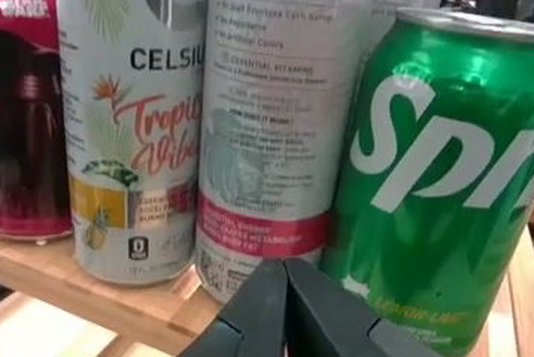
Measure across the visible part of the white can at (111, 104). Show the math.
Physical size ≈ 5.1 cm
Endpoints: (64, 104), (200, 104)
Size in pixels = 200 - 64 = 136 px
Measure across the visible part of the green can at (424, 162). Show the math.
Physical size ≈ 6.4 cm
Endpoints: (346, 133), (531, 203)
Size in pixels = √((531 - 346)² + (203 - 133)²) = 198 px
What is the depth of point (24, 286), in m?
0.230
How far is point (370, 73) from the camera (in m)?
0.162
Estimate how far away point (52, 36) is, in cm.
19.0
